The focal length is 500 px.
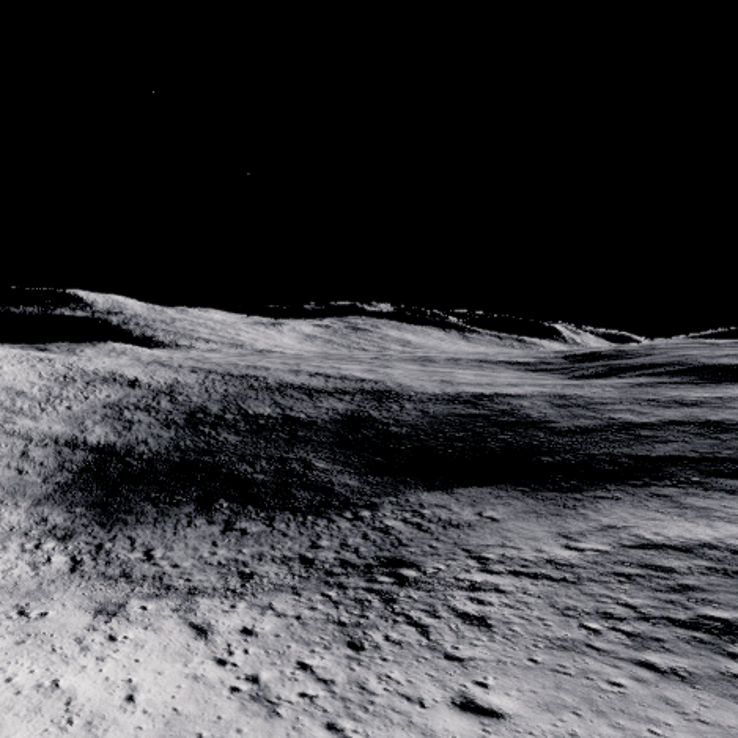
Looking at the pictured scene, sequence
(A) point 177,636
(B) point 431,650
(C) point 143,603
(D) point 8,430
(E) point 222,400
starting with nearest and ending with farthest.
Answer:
1. (B) point 431,650
2. (A) point 177,636
3. (C) point 143,603
4. (D) point 8,430
5. (E) point 222,400

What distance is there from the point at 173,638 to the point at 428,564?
13016 mm

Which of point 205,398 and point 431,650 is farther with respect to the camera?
point 205,398

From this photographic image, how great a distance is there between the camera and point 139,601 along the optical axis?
23432 mm

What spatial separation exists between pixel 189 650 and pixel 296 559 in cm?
1176

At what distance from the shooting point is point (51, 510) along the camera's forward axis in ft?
137

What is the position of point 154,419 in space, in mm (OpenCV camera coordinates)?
(-28703, 7123, 65906)

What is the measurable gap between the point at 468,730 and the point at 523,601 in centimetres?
916

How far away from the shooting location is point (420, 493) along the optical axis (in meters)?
41.4

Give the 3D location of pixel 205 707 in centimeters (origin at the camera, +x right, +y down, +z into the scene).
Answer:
(-458, 949, 1310)

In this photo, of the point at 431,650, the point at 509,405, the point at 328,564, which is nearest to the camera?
the point at 431,650

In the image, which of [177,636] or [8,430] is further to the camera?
[8,430]

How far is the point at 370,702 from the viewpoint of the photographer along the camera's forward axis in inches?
512

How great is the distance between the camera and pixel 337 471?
159 ft

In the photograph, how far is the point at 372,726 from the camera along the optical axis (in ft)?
38.9

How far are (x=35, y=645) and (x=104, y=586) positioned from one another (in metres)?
8.61

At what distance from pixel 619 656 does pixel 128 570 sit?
26525mm

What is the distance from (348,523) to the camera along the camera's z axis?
35.3 metres

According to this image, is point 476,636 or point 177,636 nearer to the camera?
point 476,636

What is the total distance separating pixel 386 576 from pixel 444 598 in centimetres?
443

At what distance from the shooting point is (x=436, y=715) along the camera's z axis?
40.1ft

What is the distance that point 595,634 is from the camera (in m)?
16.3

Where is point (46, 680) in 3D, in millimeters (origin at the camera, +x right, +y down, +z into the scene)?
(-10296, 9993, 14852)
